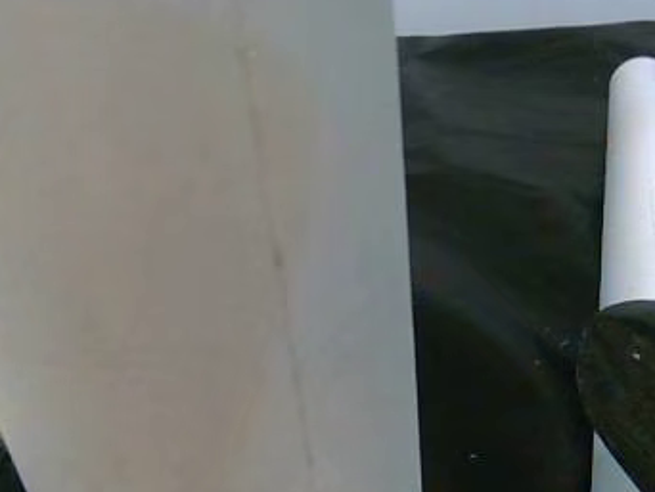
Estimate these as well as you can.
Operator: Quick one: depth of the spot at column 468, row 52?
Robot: Around 54.6 centimeters
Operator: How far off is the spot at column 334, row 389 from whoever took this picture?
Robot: Around 5.5 centimeters
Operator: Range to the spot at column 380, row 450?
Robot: Around 6.1 centimeters
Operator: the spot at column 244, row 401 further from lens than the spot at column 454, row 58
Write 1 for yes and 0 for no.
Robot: 0
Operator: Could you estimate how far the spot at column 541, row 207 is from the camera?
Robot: Around 40.9 centimeters
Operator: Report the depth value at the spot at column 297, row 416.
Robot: Around 5.4 centimeters
